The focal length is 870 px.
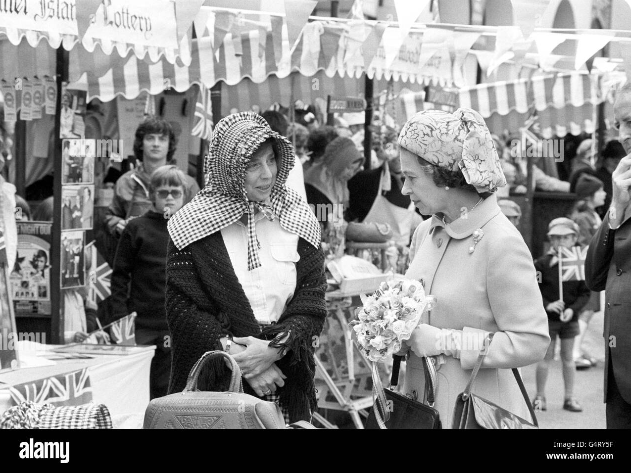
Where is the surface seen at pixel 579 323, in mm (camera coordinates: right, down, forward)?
(2626, 868, 8685)

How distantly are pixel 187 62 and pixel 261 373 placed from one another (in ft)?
9.70

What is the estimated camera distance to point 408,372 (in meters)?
2.98

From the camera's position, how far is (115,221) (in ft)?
20.2

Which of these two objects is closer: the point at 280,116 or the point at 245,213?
the point at 245,213

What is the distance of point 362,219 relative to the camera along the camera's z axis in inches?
296

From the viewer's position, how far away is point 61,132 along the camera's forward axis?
5.59 m

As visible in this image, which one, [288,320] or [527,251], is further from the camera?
[288,320]

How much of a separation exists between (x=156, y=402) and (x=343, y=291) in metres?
3.49

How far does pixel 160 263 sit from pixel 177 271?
2.05 meters

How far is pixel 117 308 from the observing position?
5419 mm

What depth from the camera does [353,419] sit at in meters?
6.09

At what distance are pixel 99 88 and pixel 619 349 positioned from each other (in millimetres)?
3962

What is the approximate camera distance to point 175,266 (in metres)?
3.34

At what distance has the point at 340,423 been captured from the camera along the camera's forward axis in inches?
243

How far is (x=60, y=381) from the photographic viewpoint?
4024mm

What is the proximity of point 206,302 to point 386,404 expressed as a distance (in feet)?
2.82

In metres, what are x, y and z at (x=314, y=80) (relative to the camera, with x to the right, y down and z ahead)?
(-0.01, -1.22, 6.84)

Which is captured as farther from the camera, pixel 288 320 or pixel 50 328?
pixel 50 328

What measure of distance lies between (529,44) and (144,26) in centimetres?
307

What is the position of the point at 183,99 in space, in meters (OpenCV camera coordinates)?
(-1.18, -1.23, 7.81)
